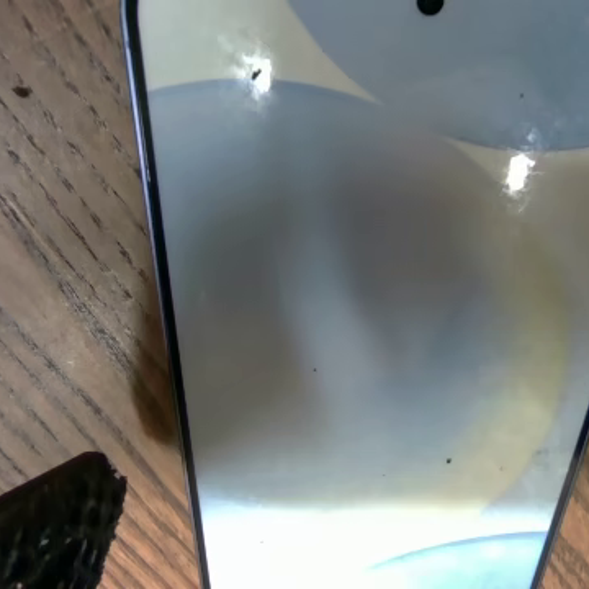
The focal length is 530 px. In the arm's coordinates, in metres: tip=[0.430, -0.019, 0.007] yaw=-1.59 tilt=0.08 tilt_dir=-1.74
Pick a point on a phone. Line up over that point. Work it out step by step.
Phone: pixel (413, 152)
Where the gripper would land: (369, 465)
Offset right in the image ≈ 0.006 m
Offset up in the image ≈ 0.057 m
Image right, in the arm's axes = (cos(yaw), sin(yaw)) = (cos(-1.59), sin(-1.59)) = (-0.019, -1.000)
Image up, in the arm's axes = (-sin(yaw), cos(yaw)) = (1.000, -0.019)
Move = offset right × image right + offset up × image up = 0.006 × (-0.019, -1.000) + 0.057 × (1.000, -0.019) = (0.057, -0.007) m
Goal = tip + move = (0.430, -0.019) + (0.057, -0.007) = (0.487, -0.026) m
Distance to move = √(0.057² + (-0.007)²) = 0.057 m
Lined up to begin with (within 0.02 m)? 0.057 ≥ 0.02, so no
